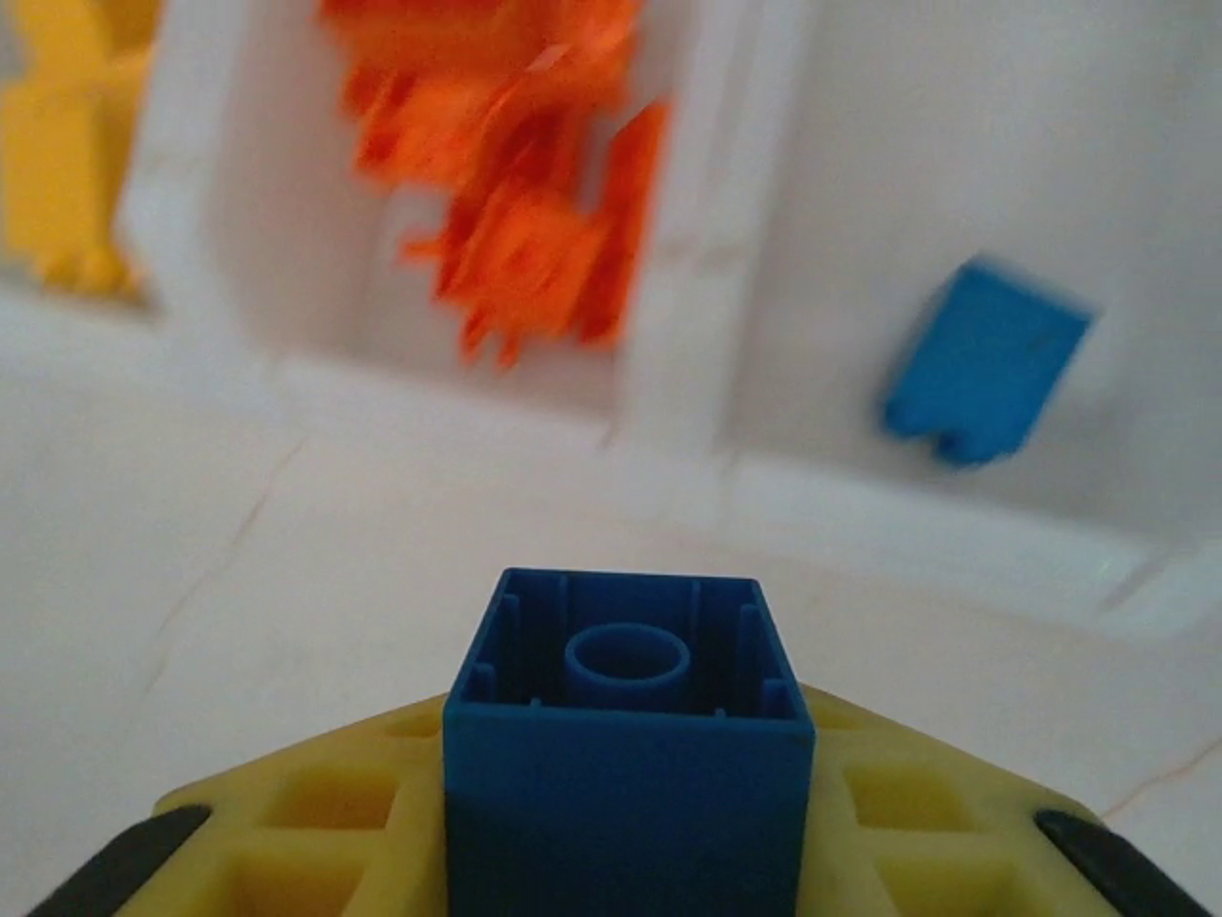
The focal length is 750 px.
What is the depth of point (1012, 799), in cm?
6.5
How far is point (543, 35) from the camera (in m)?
0.179
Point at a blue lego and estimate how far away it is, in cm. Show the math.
Pixel: (631, 734)
Opposite edges: (443, 743), (814, 743)
Span in the image = 814 - 443 = 371 px
Real span ≈ 3.2 cm
Depth = focal length × real span / span in the image = 750 × 3.2 / 371 = 6.5 cm
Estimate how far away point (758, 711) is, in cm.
8.0
